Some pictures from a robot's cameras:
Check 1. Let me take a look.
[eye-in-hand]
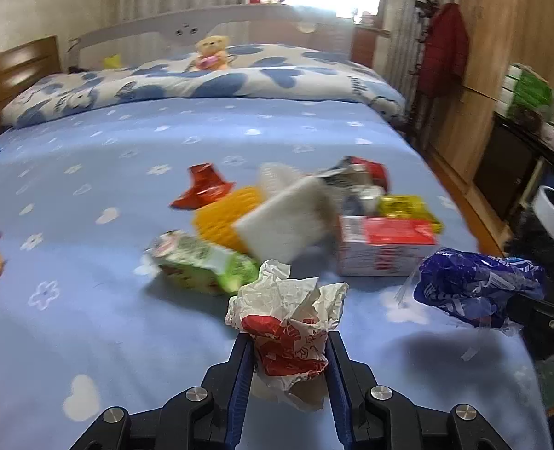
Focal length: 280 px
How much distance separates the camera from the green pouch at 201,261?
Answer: 24.0 cm
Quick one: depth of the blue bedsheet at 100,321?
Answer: 22.4 cm
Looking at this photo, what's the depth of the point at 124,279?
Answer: 27.2 cm
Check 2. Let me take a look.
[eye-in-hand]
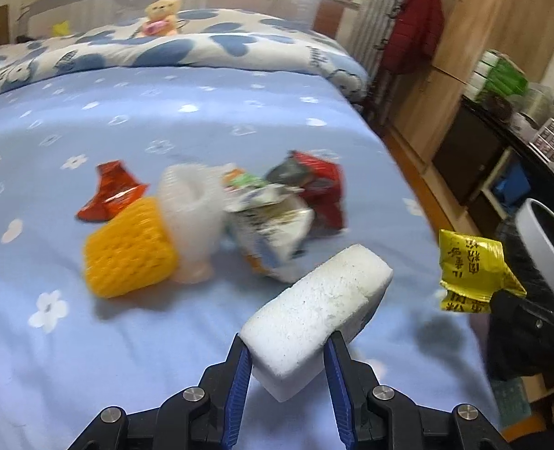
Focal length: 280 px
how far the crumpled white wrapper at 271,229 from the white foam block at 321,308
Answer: 8.2 cm
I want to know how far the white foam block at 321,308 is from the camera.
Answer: 10.9 cm
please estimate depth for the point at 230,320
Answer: 18.9 cm
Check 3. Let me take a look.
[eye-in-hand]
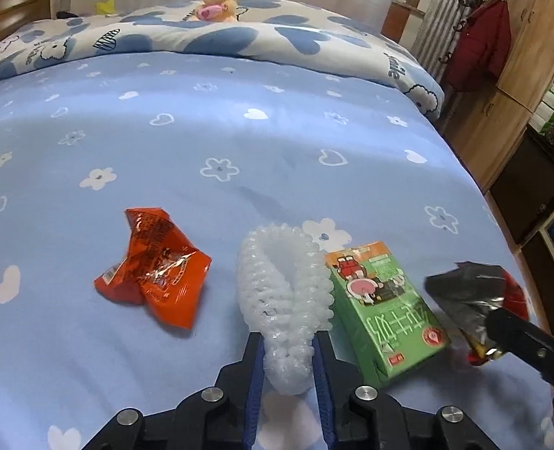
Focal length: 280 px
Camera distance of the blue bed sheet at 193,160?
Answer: 29.4 cm
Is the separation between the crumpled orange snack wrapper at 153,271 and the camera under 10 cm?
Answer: no
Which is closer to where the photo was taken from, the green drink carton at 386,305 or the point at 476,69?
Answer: the green drink carton at 386,305
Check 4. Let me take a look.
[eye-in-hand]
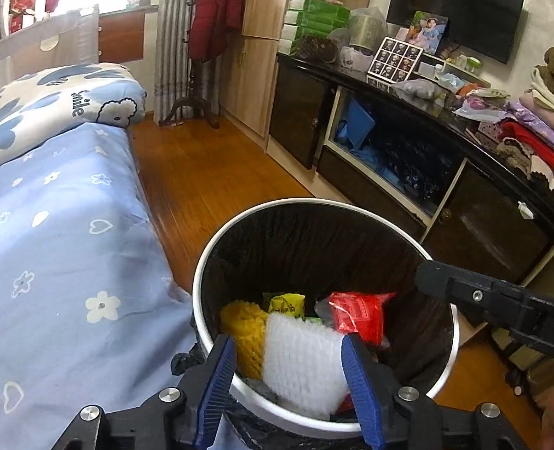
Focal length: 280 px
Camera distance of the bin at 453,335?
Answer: 16.4 cm
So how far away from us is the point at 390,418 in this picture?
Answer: 6.2 cm
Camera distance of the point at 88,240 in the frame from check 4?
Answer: 32.3 cm
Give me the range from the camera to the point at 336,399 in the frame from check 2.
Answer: 7.5 cm
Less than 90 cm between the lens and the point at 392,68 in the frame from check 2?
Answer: no
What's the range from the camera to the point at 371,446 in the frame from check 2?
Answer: 5.3 cm
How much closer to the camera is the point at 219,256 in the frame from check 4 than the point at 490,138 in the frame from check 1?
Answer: 106.9 cm
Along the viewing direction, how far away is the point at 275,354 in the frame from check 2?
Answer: 9.7 cm
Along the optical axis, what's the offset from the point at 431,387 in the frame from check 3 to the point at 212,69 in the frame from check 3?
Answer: 42.3 cm
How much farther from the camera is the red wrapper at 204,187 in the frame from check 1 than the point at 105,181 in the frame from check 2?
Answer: 12.2 cm
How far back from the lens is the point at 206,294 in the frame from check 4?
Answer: 18.8 cm
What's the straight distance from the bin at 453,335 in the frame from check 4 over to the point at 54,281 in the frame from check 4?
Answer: 40.8 cm
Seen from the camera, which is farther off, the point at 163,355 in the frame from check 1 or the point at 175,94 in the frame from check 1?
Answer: the point at 175,94 in the frame from check 1
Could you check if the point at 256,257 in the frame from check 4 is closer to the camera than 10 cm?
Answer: no
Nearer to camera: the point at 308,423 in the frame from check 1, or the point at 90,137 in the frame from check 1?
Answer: the point at 308,423 in the frame from check 1
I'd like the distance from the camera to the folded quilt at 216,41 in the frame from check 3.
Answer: 66.2 cm
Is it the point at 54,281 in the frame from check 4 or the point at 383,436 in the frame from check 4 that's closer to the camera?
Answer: the point at 383,436 in the frame from check 4
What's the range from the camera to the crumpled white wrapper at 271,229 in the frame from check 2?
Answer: 18.3 cm
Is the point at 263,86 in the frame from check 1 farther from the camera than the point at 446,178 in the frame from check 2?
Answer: no
